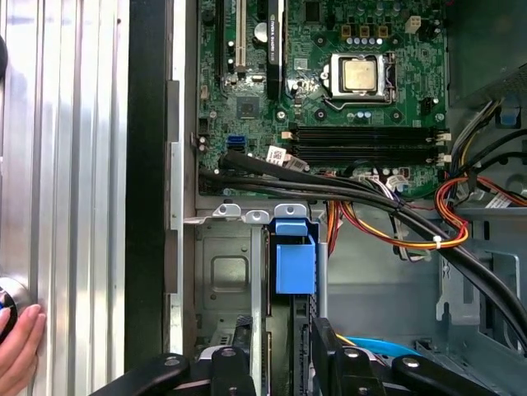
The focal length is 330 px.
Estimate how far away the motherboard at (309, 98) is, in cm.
32.9
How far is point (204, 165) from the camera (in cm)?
31.5
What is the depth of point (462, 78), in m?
0.313
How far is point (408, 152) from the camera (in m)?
0.316
